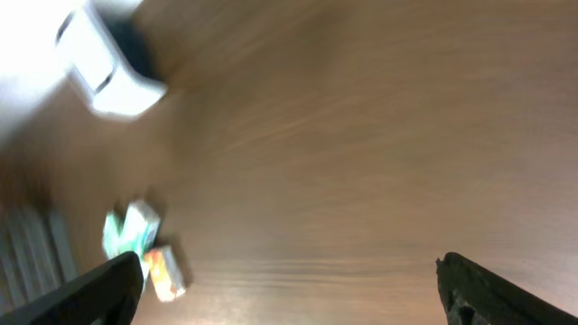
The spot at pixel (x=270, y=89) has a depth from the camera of 0.326 metres.
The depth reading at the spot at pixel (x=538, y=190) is 0.216 metres.
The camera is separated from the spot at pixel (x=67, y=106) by 0.579 metres.
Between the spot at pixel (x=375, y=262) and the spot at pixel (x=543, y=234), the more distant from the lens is the spot at pixel (x=375, y=262).
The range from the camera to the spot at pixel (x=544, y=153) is 0.212 metres.
